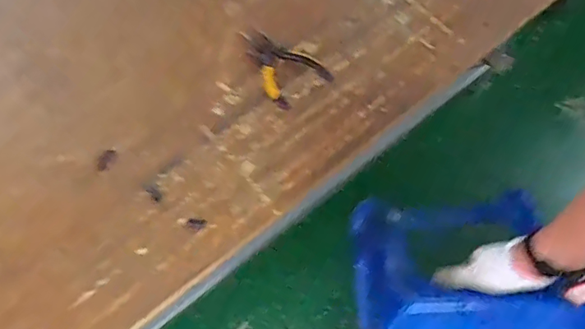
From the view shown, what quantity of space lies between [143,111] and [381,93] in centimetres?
34.6

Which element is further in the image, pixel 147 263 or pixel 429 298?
pixel 429 298

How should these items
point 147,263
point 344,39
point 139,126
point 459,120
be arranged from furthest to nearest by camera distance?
point 459,120 > point 344,39 > point 139,126 > point 147,263

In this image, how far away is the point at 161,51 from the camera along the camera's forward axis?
30.02 inches

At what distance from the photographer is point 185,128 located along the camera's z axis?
2.349ft

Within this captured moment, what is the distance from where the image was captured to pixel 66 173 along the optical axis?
2.212 ft

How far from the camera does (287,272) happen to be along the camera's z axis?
1.450m

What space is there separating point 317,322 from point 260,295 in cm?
17.7

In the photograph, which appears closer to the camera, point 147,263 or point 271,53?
point 147,263

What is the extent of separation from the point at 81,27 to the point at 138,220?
329 millimetres

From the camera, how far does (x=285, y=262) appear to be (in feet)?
4.843

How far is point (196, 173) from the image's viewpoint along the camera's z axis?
2.187 feet

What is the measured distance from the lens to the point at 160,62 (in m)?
0.758

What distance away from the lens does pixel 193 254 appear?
0.642 meters

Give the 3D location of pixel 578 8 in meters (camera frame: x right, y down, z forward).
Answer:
(0.402, -0.218, 0.700)

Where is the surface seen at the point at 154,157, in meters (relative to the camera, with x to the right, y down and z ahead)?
(-0.193, -0.010, 0.701)

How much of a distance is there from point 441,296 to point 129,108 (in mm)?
527

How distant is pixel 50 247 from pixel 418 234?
26.88 inches

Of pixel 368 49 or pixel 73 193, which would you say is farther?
pixel 368 49

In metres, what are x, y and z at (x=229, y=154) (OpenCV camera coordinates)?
(-0.088, -0.014, 0.694)

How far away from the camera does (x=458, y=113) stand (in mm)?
1092

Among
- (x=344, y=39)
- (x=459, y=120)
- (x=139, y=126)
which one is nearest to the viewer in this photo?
(x=139, y=126)

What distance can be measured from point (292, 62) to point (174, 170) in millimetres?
235
